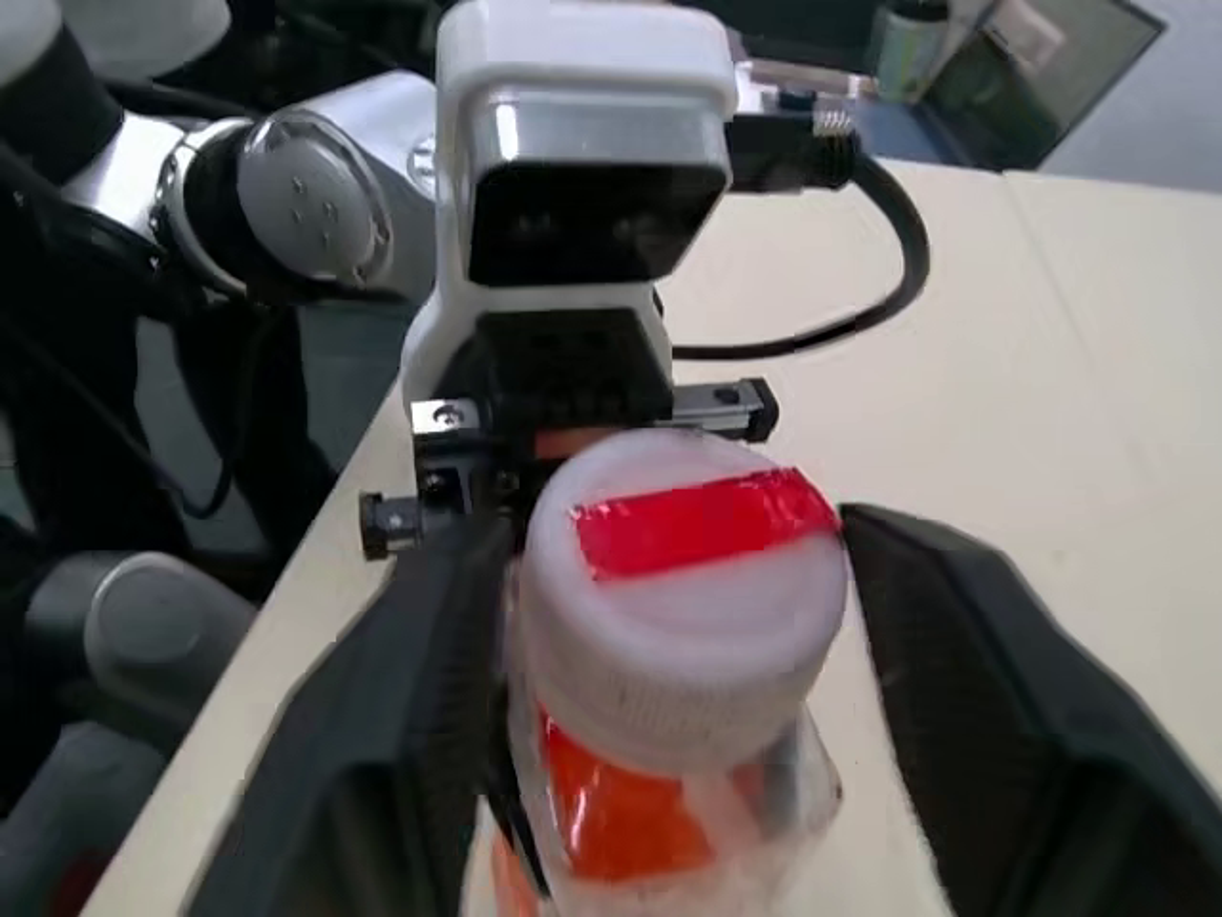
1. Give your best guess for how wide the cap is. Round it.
About 4 centimetres, judging by the image.
